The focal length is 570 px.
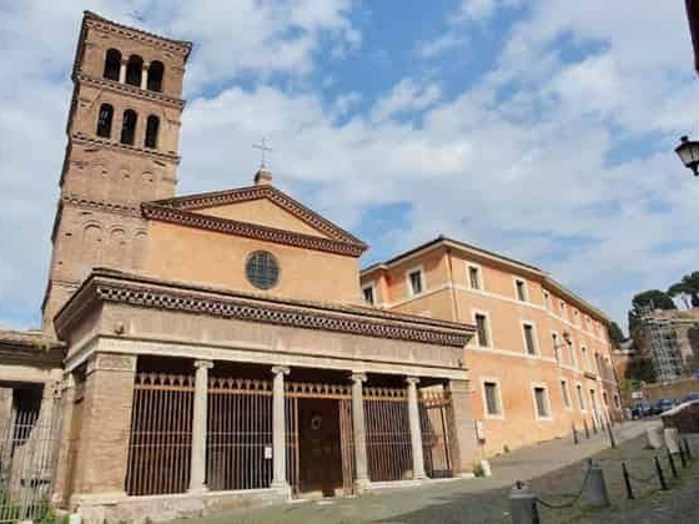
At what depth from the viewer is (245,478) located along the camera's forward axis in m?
13.6

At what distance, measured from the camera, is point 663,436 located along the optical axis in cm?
1537

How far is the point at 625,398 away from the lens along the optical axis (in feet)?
146

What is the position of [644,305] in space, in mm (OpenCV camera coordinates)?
(38796, 5689, 76845)

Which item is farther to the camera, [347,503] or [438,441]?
[438,441]

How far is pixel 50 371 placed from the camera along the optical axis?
14357mm

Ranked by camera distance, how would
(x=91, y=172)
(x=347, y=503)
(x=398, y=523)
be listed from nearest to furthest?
(x=398, y=523), (x=347, y=503), (x=91, y=172)

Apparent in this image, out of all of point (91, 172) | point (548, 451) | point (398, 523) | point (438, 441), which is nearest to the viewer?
point (398, 523)

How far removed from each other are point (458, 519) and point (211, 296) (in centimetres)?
694

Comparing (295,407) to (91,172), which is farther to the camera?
(91,172)

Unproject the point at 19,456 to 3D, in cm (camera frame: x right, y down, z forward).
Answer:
(-808, 475, 1354)

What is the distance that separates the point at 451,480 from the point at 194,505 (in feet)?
22.6

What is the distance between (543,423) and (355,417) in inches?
541

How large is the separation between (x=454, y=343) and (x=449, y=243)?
24.9 feet

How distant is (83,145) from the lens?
985 inches

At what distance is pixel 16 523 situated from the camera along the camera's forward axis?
1055cm

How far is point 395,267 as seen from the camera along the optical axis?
2634 cm

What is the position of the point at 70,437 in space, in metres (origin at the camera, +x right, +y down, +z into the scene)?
(-6.23, 3.91, 12.40)

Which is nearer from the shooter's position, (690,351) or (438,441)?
(438,441)

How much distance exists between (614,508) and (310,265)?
1201 cm

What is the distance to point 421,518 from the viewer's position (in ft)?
29.8

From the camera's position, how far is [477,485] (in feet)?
43.8

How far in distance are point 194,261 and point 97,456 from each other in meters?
7.14
